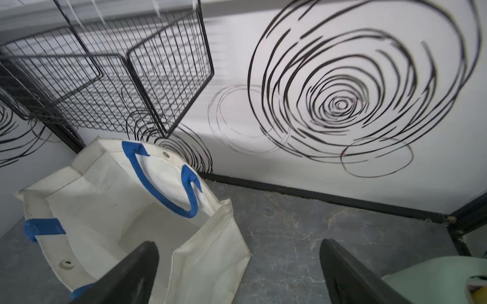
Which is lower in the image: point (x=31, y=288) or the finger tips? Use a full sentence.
In the image, point (x=31, y=288) appears lower than the finger tips.

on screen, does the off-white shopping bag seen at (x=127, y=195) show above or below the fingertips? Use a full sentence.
In the picture, the off-white shopping bag seen at (x=127, y=195) is above the fingertips.

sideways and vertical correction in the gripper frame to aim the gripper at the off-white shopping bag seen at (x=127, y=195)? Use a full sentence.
In the end effector's frame, pointing the fingers straight at the off-white shopping bag seen at (x=127, y=195) calls for a shift of 25.9 cm to the left and 17.4 cm down.

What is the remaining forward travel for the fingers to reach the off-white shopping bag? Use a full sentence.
Projected onto the approach axis, the distance from the fingertips to the off-white shopping bag comes to 24.5 cm.

